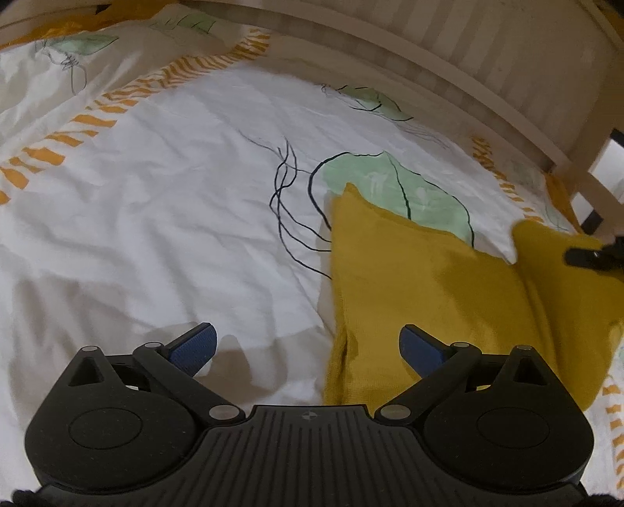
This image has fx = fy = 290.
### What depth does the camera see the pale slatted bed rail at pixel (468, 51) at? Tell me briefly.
The pale slatted bed rail at pixel (468, 51) sits about 27.2 inches away.

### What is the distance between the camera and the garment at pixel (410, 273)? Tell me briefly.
I'd say 9.4 inches.

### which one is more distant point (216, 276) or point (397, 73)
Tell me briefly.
Point (397, 73) is farther.

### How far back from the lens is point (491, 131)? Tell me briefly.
Its depth is about 33.2 inches.

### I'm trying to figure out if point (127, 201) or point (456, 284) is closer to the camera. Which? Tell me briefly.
Point (127, 201) is nearer.

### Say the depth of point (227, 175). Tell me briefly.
About 9.8 inches from the camera.

